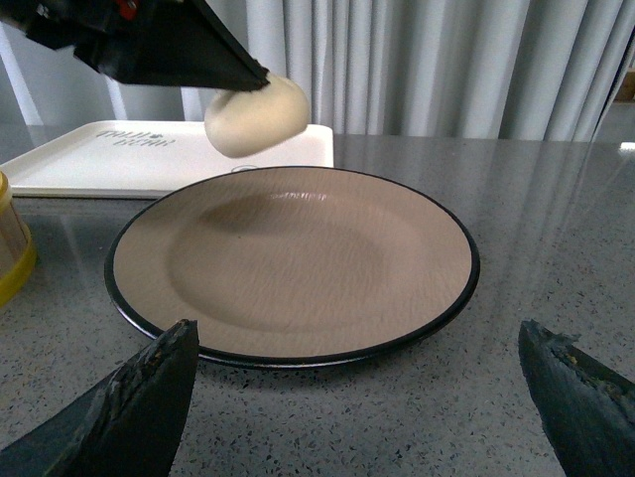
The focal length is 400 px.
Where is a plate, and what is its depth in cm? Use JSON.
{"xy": [299, 269], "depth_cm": 26.7}
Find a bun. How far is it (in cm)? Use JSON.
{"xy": [259, 116], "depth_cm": 22.7}
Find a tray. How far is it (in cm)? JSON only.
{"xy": [120, 164], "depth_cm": 49.5}
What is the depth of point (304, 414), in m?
0.19
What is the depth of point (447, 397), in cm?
20.1
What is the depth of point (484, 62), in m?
0.58
